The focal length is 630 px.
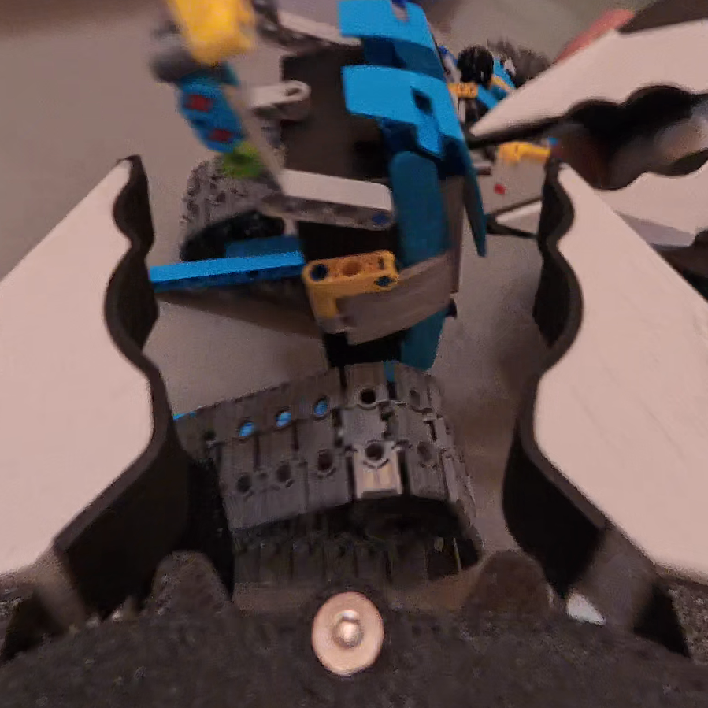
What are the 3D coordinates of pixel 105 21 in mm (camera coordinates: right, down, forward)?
(-144, -192, 332)

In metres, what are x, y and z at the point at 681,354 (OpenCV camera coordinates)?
(0.043, -0.001, 0.085)

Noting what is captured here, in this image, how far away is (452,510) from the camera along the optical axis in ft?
0.612

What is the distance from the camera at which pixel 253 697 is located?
0.054 metres

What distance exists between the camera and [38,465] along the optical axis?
73 mm

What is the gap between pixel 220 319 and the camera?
0.270 metres

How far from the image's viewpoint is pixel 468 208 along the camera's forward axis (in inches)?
6.78

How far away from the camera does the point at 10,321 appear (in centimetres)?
8.9

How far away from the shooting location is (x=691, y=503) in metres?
0.070

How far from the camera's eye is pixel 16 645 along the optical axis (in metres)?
0.062

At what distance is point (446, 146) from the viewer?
0.146 metres

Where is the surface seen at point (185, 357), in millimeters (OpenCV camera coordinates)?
(-67, -2, 255)
